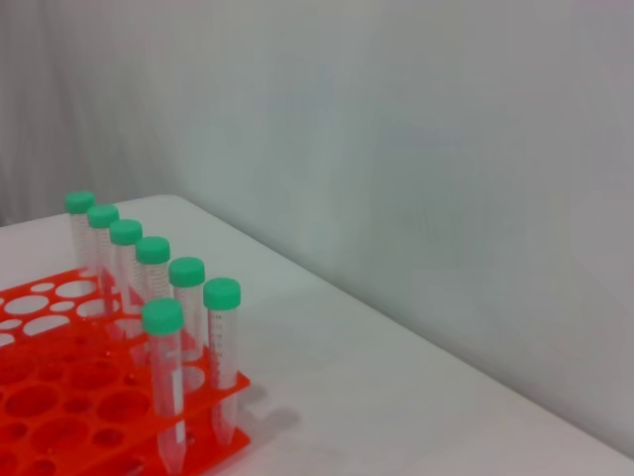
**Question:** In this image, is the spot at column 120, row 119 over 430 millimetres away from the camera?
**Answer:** Yes.

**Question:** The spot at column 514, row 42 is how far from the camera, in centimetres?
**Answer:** 39.9 centimetres.

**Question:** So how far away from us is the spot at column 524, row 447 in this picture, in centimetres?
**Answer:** 41.8 centimetres.

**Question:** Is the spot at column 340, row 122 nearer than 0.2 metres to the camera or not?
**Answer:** No.

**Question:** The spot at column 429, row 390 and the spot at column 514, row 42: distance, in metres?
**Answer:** 0.261 metres.

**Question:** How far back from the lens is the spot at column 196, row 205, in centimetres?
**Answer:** 79.0 centimetres.

